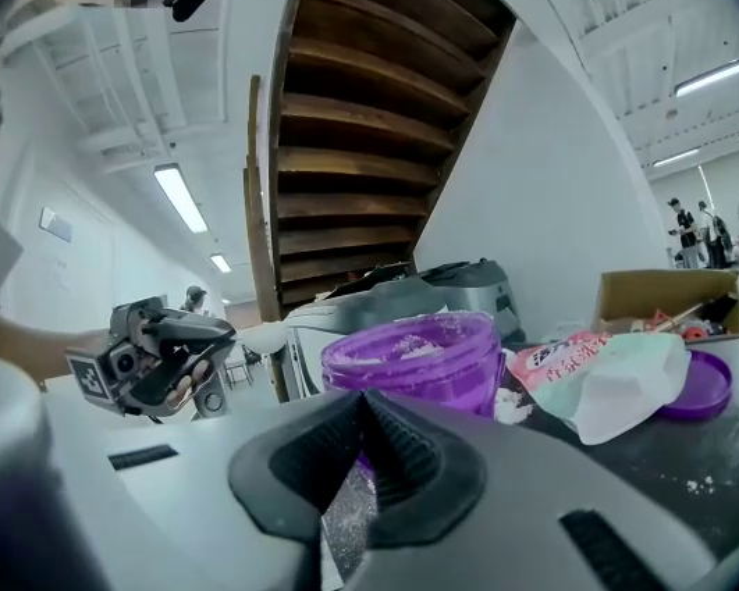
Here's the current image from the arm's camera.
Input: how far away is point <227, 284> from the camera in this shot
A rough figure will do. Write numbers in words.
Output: three hundred eighty-two centimetres
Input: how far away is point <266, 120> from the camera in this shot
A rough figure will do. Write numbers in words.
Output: eighty-four centimetres
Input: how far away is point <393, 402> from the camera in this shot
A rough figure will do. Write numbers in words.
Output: nine centimetres
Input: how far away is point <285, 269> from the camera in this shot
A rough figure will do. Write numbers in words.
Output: one hundred fifty-four centimetres
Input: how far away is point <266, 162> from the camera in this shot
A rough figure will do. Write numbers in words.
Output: ninety centimetres
